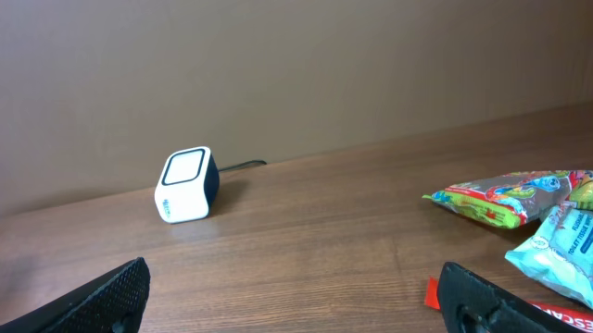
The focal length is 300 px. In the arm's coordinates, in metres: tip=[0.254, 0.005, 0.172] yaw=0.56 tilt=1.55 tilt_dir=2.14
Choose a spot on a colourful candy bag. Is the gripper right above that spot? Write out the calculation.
Colourful candy bag: pixel (509, 196)
Spot straight below the gripper: below the image
Gap right in the image ~ 0.185 m
Gap up in the image ~ 0.178 m
Image right, in the arm's axes = (cos(yaw), sin(yaw)) = (cos(0.56), sin(0.56)) = (0.847, 0.531)
Image up, in the arm's axes = (-sin(yaw), cos(yaw)) = (-0.531, 0.847)
Move = gap right * image right + gap up * image up = 0.185 * (0.847, 0.531) + 0.178 * (-0.531, 0.847) = (0.062, 0.249) m
Target = tip + move = (0.254, 0.005) + (0.062, 0.249) = (0.316, 0.254) m
Length of the move = sqrt(0.062**2 + 0.249**2) = 0.257 m
Lined up (within 0.02 m)? 0.257 >= 0.02, so no
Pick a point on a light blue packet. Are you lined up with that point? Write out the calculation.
Light blue packet: pixel (558, 247)
Spot straight below the gripper: below the image
Gap right in the image ~ 0.201 m
Gap up in the image ~ 0.134 m
Image right, in the arm's axes = (cos(yaw), sin(yaw)) = (cos(0.56), sin(0.56)) = (0.847, 0.531)
Image up, in the arm's axes = (-sin(yaw), cos(yaw)) = (-0.531, 0.847)
Move = gap right * image right + gap up * image up = 0.201 * (0.847, 0.531) + 0.134 * (-0.531, 0.847) = (0.099, 0.220) m
Target = tip + move = (0.254, 0.005) + (0.099, 0.220) = (0.353, 0.225) m
Length of the move = sqrt(0.099**2 + 0.220**2) = 0.241 m
Lined up (within 0.02 m)? 0.241 >= 0.02, so no
